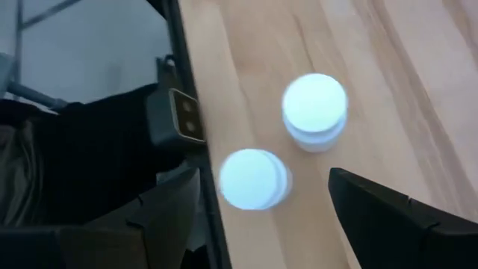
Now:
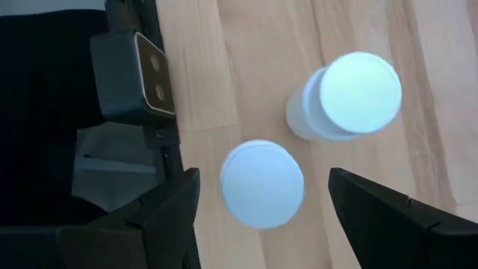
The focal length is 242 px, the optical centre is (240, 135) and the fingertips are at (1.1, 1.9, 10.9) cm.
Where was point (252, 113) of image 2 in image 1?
[264, 136]
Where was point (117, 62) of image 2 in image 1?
[161, 109]
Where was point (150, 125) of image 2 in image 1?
[190, 151]
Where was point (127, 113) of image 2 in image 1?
[169, 142]
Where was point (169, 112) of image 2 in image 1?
[198, 139]
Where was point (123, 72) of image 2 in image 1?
[164, 115]
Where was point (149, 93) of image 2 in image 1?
[181, 127]
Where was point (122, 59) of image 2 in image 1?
[163, 107]
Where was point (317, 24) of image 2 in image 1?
[311, 62]
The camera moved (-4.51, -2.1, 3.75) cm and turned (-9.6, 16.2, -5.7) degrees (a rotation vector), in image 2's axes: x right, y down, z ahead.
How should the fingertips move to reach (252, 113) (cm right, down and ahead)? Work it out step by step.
In image 1: (264, 136)
Lens distortion: small
Corrected for the turn = (264, 136) rotated by (9.6, -16.2, 5.7) degrees = (197, 94)
Disparity in x = 197 - 252 = -55 px
Pixels from centre = 197 - 240 = -43 px
Depth = (focal length · move right - pixels from centre · move ahead) / disparity = (242 · (-4.51) - (-43) · 3.75) / (-55) = (-1091.42 - (-161.25)) / (-55) = -930.17 / (-55) = 16.9 cm
Right of the camera = (x - centre x) · depth / focal length = (252 - 240) · 16.9 / 242 = 0.8 cm
Down from the camera = (y - centre y) · depth / focal length = (113 - 135) · 16.9 / 242 = -1.5 cm
From the fingertips = (right, down, depth) - fingertips = (0.8, -1.5, 16.9) - (1.1, 1.9, 10.9) = (-0.3, -3.4, 6.0) cm
If I closed now, would that point be between the fingertips? no
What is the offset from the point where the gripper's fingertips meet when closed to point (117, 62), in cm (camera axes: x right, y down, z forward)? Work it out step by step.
In image 1: (161, 109)
Lens distortion: small
Corrected for the turn = (161, 109) rotated by (9.6, -16.2, 5.7) degrees = (76, 46)
Disparity in x = 76 - 117 = -41 px
Pixels from centre = 76 - 240 = -164 px
Depth = (focal length · move right - pixels from centre · move ahead) / disparity = (242 · (-4.51) - (-164) · 3.75) / (-41) = (-1091.42 - (-615)) / (-41) = -476.42 / (-41) = 11.6 cm
Right of the camera = (x - centre x) · depth / focal length = (117 - 240) · 11.6 / 242 = -5.9 cm
Down from the camera = (y - centre y) · depth / focal length = (62 - 135) · 11.6 / 242 = -3.5 cm
From the fingertips = (right, down, depth) - fingertips = (-5.9, -3.5, 11.6) - (1.1, 1.9, 10.9) = (-7.0, -5.4, 0.7) cm
If I closed now, would that point be between the fingertips? no
